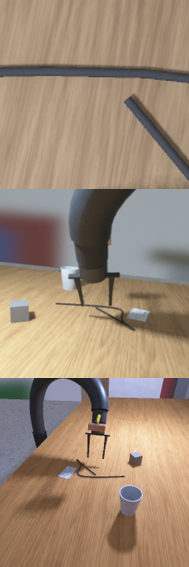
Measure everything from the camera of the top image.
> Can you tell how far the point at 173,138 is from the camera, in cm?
19.1 centimeters
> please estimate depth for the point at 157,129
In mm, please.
189 millimeters
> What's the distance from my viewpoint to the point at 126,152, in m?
0.192 meters
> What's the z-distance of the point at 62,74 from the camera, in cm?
20.0 centimeters
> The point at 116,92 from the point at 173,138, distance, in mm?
45 millimeters
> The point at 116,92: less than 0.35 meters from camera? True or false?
true
